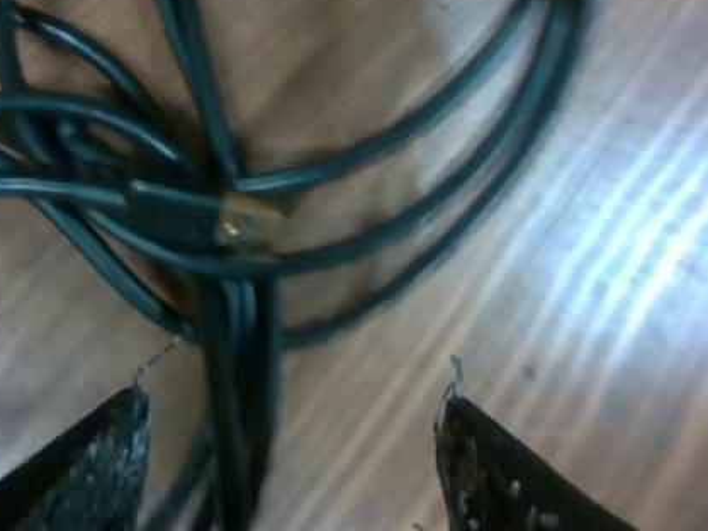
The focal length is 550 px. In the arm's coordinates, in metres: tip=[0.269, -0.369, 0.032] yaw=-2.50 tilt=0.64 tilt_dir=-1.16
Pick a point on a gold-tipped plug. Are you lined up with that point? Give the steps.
Gold-tipped plug: at (252, 226)
Going straight down, the gripper lands at: (272, 394)
Gap right in the picture ≈ -0.007 m
Gap up in the picture ≈ 0.037 m
Picture right, in the arm's axes = (cos(yaw), sin(yaw)) = (cos(-2.50), sin(-2.50)) = (-0.801, -0.598)
Picture up, in the arm's axes = (-sin(yaw), cos(yaw)) = (0.598, -0.801)
Move = gap right · picture right + gap up · picture up = -0.007 · (-0.801, -0.598) + 0.037 · (0.598, -0.801) = (0.028, -0.025) m
Goal = tip + move = (0.269, -0.369) + (0.028, -0.025) = (0.297, -0.394) m
Length of the move = √(0.028² + (-0.025)²) = 0.038 m
Lined up (within 0.02 m)? 0.038 ≥ 0.02, so no
